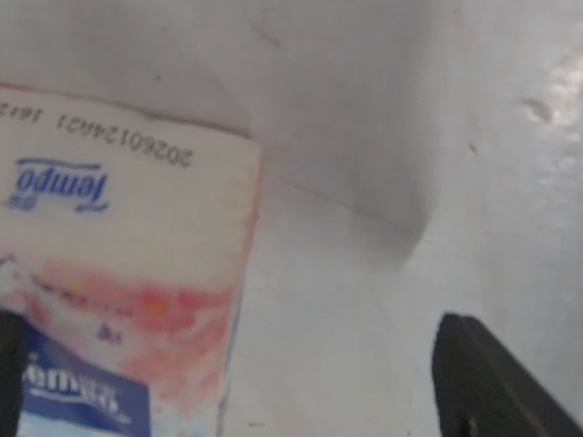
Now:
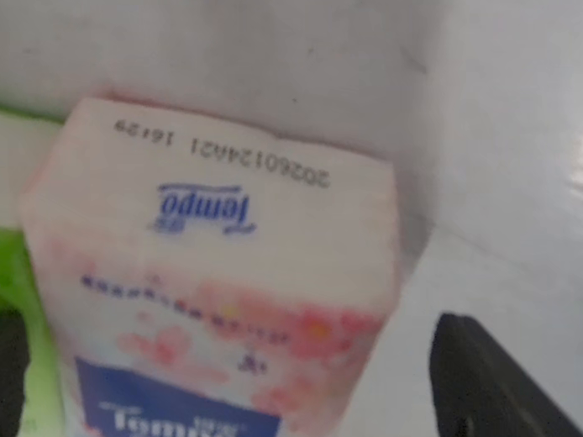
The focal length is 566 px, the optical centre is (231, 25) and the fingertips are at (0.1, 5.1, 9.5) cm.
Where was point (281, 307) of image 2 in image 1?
[123, 284]
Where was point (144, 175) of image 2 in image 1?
[4, 150]
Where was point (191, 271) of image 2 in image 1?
[39, 249]
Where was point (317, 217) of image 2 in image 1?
[175, 195]
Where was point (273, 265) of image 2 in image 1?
[124, 242]
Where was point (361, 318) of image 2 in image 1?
[198, 294]
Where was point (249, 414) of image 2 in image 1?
[122, 380]
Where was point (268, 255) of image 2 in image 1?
[120, 232]
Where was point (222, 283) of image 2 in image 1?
[66, 261]
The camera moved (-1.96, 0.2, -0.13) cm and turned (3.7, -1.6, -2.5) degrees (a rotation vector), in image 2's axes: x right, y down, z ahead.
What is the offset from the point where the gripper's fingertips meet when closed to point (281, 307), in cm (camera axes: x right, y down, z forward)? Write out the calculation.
In image 1: (123, 284)
Lens distortion: small
With the camera's turn undone = (123, 284) rotated by (-3.7, 1.6, 2.5) degrees = (124, 323)
Parallax in x = 124 - 281 = -157 px
Pixels from centre = 124 - 231 = -107 px
Depth = (focal length * move right - pixels from centre * move ahead) / parallax = (566 * (-1.96) - (-107) * (-0.13)) / (-157) = (-1109.36 - 13.91) / (-157) = -1123.27 / (-157) = 7.2 cm
Right of the camera ≈ 0.6 cm
Down from the camera ≈ 3.3 cm
Offset = (right, down, depth) - fingertips = (0.6, 3.3, 7.2) - (0.1, 5.1, 9.5) = (0.5, -1.8, -2.3) cm
If I closed now, would that point be between the fingertips? no
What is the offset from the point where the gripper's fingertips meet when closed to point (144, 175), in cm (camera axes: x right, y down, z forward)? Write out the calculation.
In image 1: (4, 150)
Lens distortion: small
With the camera's turn undone = (4, 150) rotated by (-3.7, 1.6, 2.5) degrees = (13, 178)
Parallax in x = 13 - 144 = -131 px
Pixels from centre = 13 - 231 = -218 px
Depth = (focal length * move right - pixels from centre * move ahead) / parallax = (566 * (-1.96) - (-218) * (-0.13)) / (-131) = (-1109.36 - 28.34) / (-131) = -1137.7 / (-131) = 8.7 cm
Right of the camera ≈ -1.3 cm
Down from the camera ≈ 2.1 cm
Offset = (right, down, depth) - fingertips = (-1.3, 2.1, 8.7) - (0.1, 5.1, 9.5) = (-1.4, -3.0, -0.8) cm
If I closed now, would that point be between the fingertips? no
